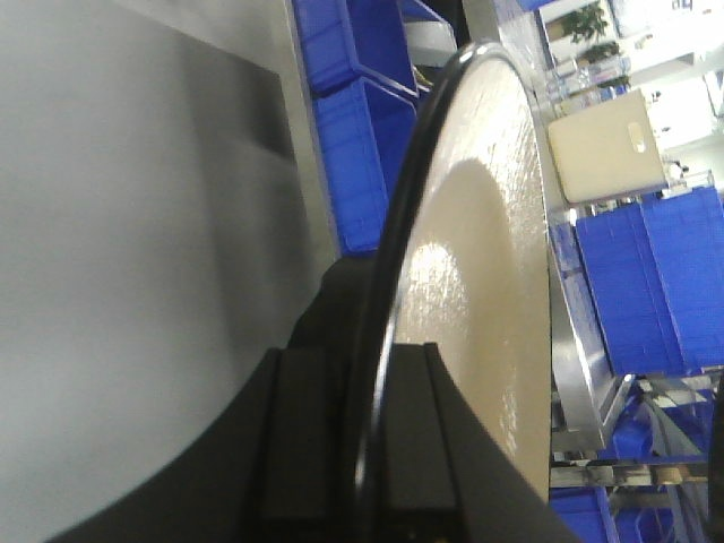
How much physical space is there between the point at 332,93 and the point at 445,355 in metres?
1.593

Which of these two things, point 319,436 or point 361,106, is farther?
point 361,106

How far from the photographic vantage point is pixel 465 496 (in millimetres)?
74

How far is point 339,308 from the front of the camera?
159 millimetres

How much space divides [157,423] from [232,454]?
102.8 centimetres

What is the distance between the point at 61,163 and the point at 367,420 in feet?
3.528

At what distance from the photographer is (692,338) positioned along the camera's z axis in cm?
174.4

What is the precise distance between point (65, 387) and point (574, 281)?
144.7 cm

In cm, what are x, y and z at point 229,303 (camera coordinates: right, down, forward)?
(-26.6, 12.4, 126.9)

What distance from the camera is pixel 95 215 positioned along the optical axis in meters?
1.033

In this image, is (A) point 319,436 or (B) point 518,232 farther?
(B) point 518,232

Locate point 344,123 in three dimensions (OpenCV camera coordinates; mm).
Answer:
(-5, -350, 1558)

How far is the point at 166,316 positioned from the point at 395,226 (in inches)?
40.69

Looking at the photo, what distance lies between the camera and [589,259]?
191.8 centimetres

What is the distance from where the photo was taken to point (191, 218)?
4.765ft

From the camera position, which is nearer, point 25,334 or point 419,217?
point 419,217

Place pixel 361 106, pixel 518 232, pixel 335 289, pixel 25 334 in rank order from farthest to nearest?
pixel 361 106 → pixel 25 334 → pixel 518 232 → pixel 335 289

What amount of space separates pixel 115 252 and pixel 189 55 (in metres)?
1.262

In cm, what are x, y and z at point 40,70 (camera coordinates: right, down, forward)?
(-55.4, -32.4, 102.0)

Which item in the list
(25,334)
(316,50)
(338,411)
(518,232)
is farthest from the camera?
(316,50)

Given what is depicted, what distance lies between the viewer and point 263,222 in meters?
1.909

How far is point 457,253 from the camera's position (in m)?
0.188

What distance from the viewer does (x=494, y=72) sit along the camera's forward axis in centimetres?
16.0
